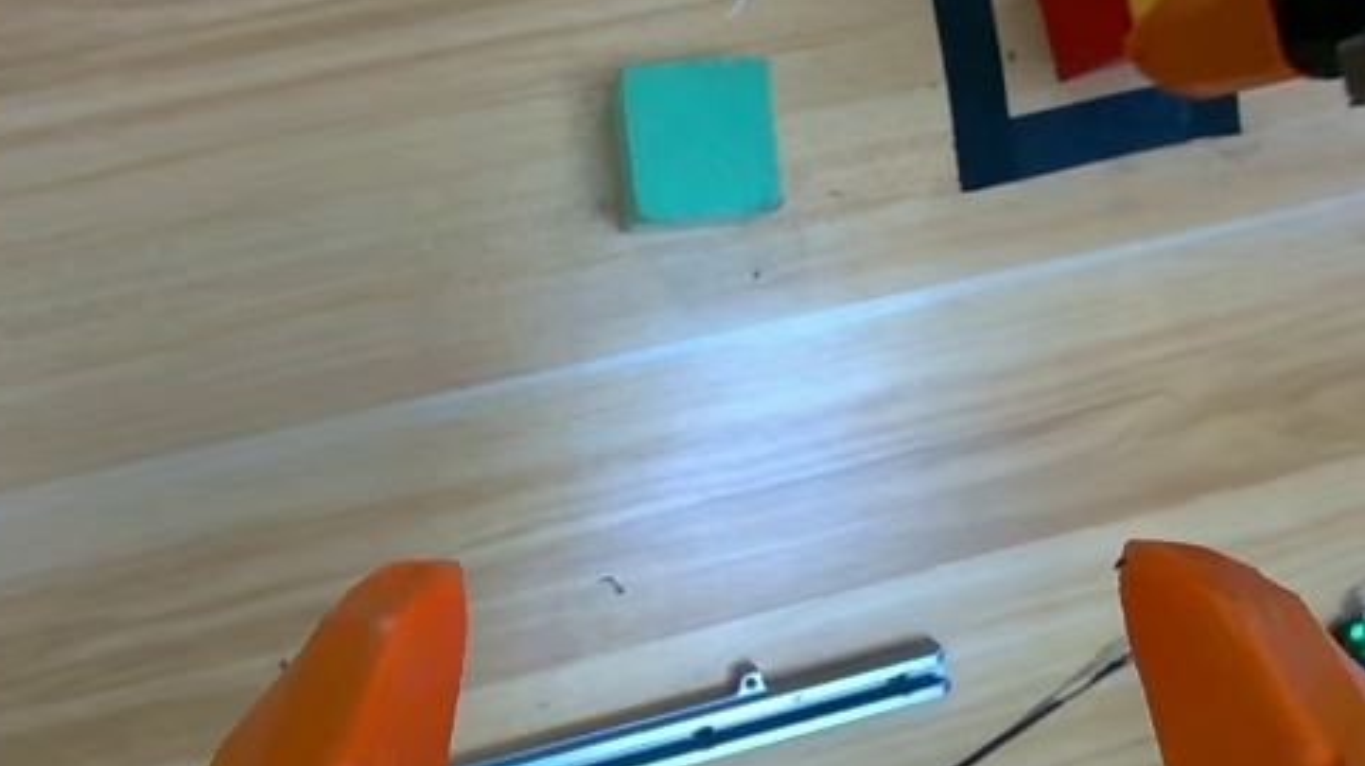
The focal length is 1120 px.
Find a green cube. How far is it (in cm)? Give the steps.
Pixel: (693, 140)
Endpoints: (684, 57), (699, 224)
Apparent size = sqrt((699 - 684)**2 + (224 - 57)**2) = 168 px
True size ~ 4.3 cm
Depth = focal length * true size / apparent size = 1120 * 4.3 / 168 = 28.7 cm
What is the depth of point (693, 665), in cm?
36.6
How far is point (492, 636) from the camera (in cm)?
35.1
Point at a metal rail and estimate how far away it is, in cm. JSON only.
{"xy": [693, 724], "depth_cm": 36.0}
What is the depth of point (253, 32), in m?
0.310
